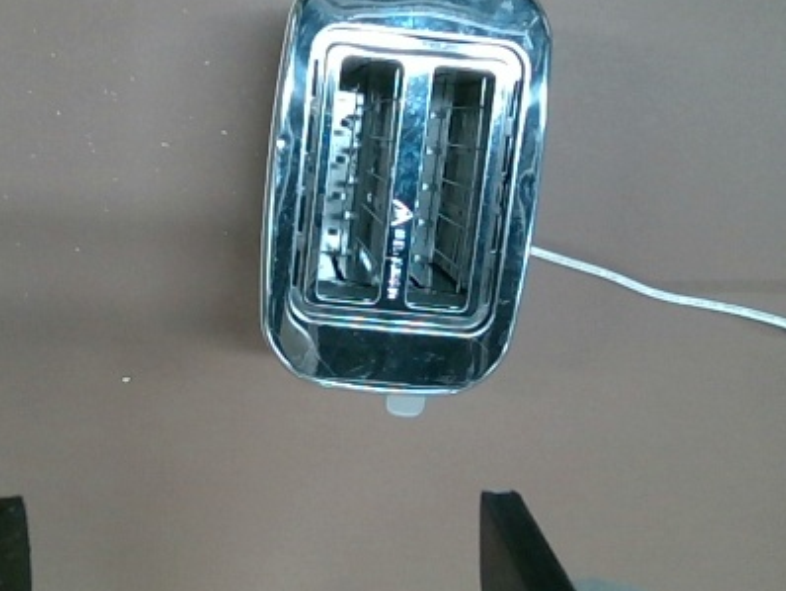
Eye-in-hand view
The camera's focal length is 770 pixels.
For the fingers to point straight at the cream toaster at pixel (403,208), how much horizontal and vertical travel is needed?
Right 6.9 cm, then up 3.9 cm
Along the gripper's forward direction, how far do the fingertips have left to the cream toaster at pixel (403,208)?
About 27.4 cm
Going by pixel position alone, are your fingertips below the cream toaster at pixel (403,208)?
Yes
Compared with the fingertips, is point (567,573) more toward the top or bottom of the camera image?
Bottom
